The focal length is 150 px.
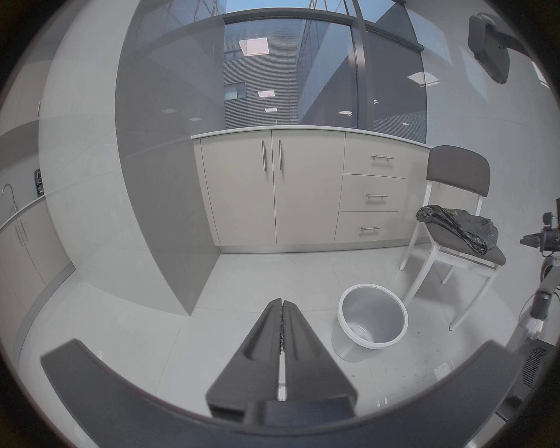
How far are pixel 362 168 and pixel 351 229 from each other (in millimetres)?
385

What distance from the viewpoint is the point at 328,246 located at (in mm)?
1021

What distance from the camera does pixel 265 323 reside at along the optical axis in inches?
2.67

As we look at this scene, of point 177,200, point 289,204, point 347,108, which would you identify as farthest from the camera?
point 347,108

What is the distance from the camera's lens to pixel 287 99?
1.005 metres

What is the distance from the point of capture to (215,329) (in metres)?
0.552

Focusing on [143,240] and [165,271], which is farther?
[165,271]

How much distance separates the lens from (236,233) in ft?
2.992

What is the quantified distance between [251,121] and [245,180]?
704 mm

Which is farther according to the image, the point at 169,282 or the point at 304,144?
the point at 304,144

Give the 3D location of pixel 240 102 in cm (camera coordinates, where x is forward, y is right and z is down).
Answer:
(101.3, -32.2, -100.3)

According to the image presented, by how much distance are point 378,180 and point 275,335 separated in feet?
3.129

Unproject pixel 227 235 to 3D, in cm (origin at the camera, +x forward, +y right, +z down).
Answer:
(91.9, -33.3, 7.2)

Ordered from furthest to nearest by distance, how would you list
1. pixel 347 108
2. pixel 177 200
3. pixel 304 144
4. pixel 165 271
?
pixel 347 108 → pixel 304 144 → pixel 177 200 → pixel 165 271

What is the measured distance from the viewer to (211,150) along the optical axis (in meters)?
0.689

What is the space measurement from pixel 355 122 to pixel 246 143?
1040mm

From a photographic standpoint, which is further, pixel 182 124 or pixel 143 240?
pixel 182 124

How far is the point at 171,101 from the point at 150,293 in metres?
0.848

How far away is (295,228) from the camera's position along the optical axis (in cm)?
90.1

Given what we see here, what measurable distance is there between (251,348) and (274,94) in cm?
144.8

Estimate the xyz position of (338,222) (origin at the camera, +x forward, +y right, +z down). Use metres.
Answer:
(0.884, 0.357, -0.009)

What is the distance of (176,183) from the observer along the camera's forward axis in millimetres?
564

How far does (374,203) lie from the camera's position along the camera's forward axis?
32.33 inches
